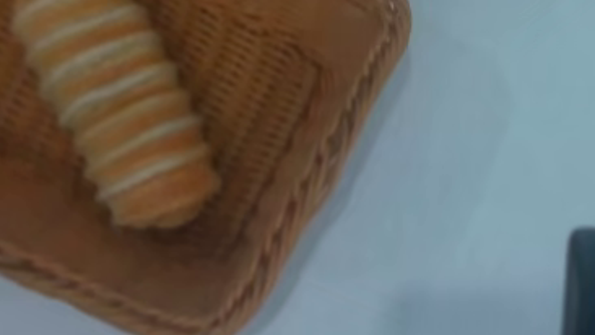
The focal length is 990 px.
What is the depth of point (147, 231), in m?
0.519
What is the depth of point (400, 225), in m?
0.541
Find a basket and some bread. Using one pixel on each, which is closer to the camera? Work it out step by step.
Basket: at (285, 28), depth ≈ 54.4 cm
Bread: at (108, 78), depth ≈ 49.5 cm
Comparison: 49.5 < 54.4
Closer: bread
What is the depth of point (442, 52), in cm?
56.7
